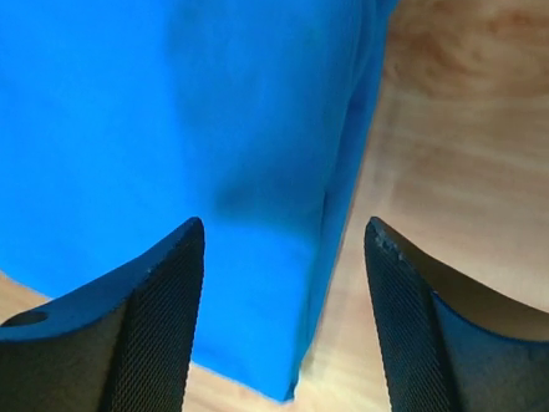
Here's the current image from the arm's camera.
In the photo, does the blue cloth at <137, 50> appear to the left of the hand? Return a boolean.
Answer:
true
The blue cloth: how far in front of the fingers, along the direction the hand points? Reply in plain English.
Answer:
Ignoring sideways offset, the blue cloth is ahead of the fingertips along the tool axis by 3.4 cm.
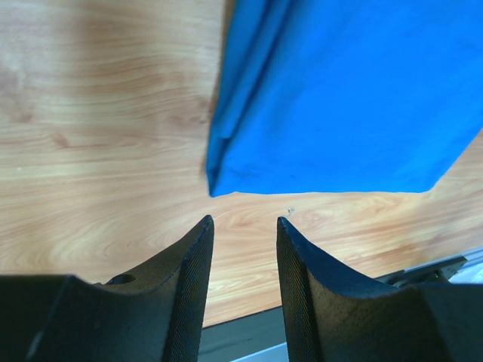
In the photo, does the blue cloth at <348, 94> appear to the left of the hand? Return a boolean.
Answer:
false
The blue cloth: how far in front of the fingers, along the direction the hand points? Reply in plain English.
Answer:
Ignoring sideways offset, the blue cloth is ahead of the fingertips along the tool axis by 7.0 cm.
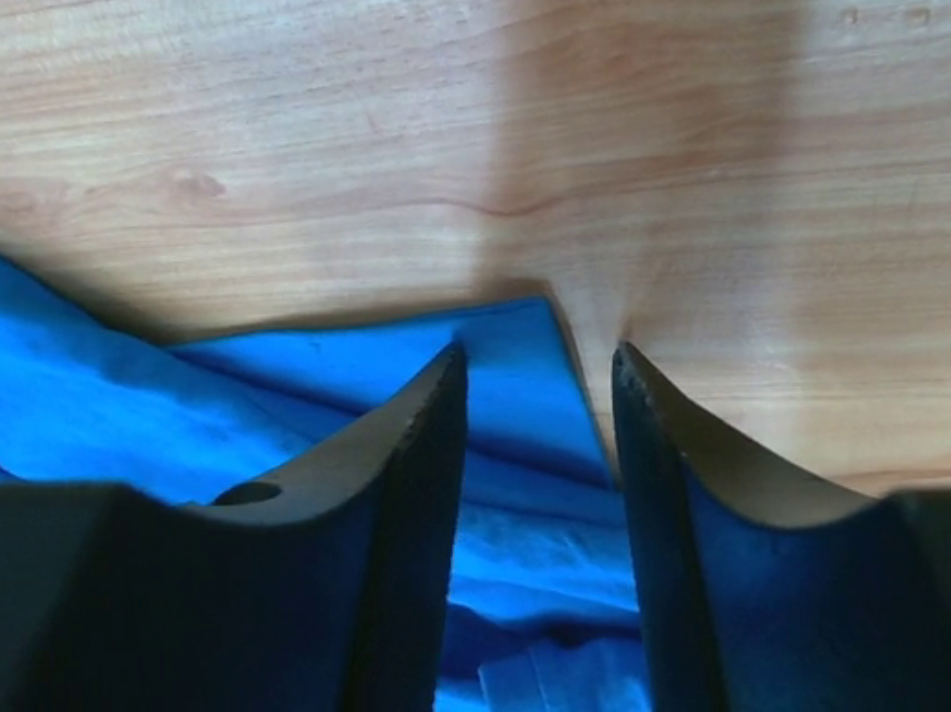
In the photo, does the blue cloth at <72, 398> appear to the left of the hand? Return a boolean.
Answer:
true
